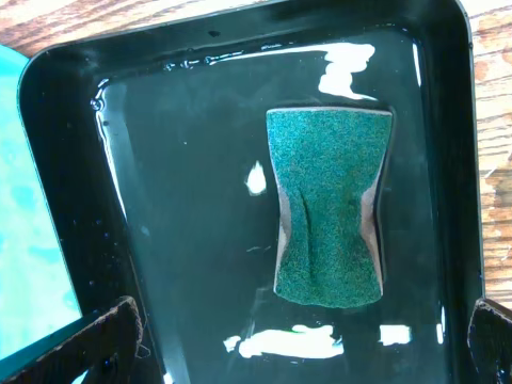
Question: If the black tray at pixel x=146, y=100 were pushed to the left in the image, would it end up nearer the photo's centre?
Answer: No

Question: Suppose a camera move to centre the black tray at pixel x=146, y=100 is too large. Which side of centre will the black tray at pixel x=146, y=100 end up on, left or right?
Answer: Right

